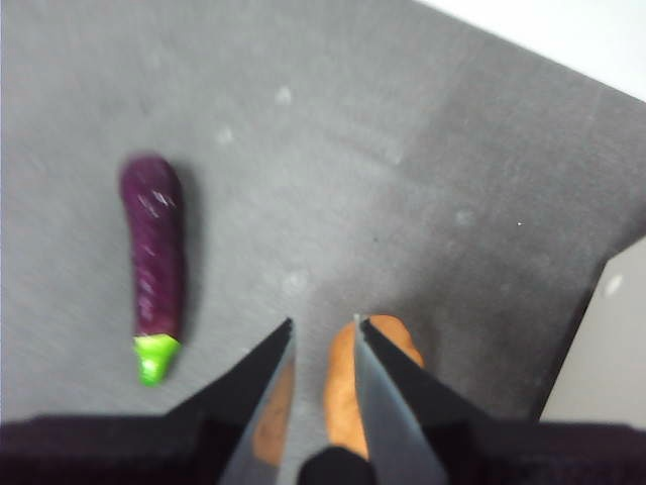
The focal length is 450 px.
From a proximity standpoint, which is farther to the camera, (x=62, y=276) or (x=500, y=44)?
(x=500, y=44)

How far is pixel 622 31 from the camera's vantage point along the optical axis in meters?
0.409

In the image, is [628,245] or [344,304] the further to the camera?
[628,245]

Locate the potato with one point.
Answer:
(349,389)

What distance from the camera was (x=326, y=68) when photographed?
1.463 feet

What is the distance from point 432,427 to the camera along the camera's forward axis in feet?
0.244

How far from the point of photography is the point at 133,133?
1.293 ft

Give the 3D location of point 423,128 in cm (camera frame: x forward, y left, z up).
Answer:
(42.0, -8.5, 10.4)

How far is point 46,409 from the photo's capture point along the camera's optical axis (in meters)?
0.294

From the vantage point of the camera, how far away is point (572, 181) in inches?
15.87

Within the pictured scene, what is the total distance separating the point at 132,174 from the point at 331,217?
0.153m

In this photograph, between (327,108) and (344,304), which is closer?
(344,304)

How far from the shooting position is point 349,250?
1.185 ft

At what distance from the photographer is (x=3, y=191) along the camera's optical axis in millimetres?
361

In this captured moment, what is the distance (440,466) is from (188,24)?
1.608 feet

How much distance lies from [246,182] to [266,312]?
11.5 centimetres

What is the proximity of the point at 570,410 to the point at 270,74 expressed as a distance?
0.368 metres

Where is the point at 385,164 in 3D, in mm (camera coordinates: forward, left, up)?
(400, -47, 68)
